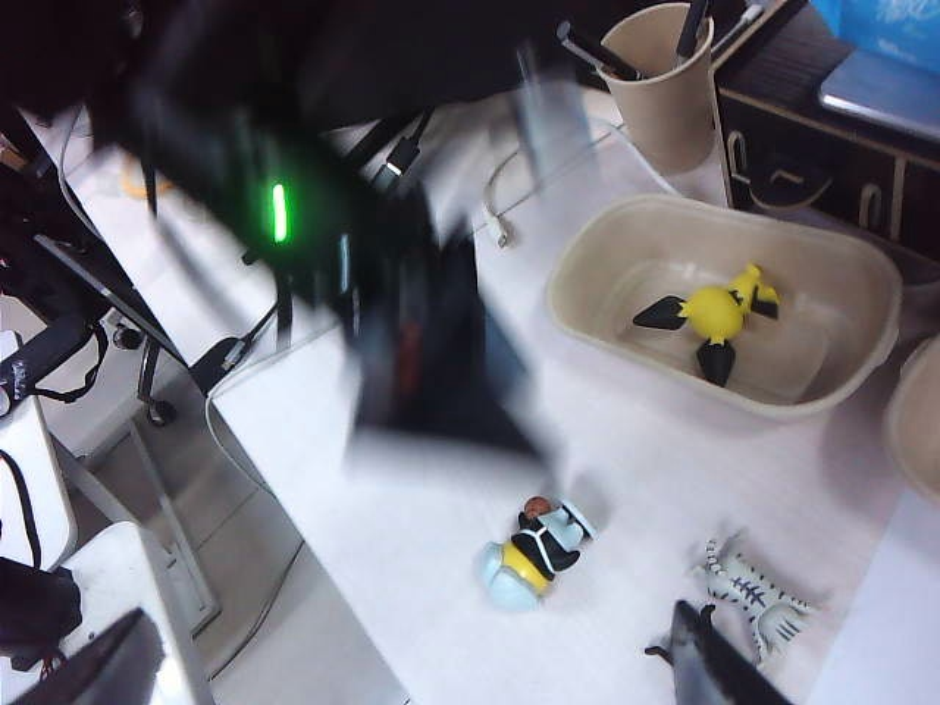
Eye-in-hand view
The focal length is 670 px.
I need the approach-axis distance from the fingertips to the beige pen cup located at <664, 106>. 0.393 m.
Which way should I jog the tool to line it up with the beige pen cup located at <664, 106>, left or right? Right.
